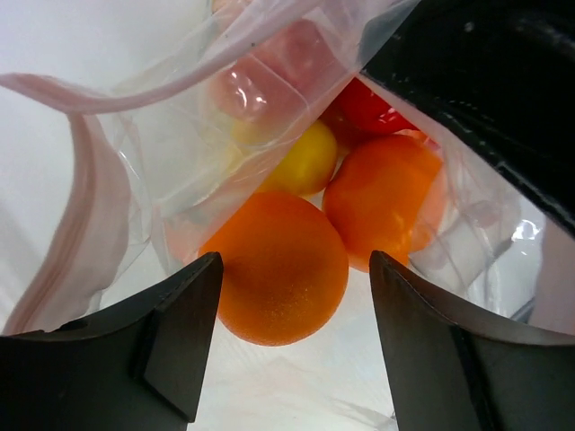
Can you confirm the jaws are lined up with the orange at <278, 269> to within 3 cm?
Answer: yes
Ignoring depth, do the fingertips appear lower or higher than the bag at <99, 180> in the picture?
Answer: lower
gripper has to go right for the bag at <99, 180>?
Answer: no
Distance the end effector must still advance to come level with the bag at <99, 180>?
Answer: 3.6 in
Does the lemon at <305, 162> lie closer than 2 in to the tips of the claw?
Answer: no
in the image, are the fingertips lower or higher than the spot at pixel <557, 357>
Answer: higher
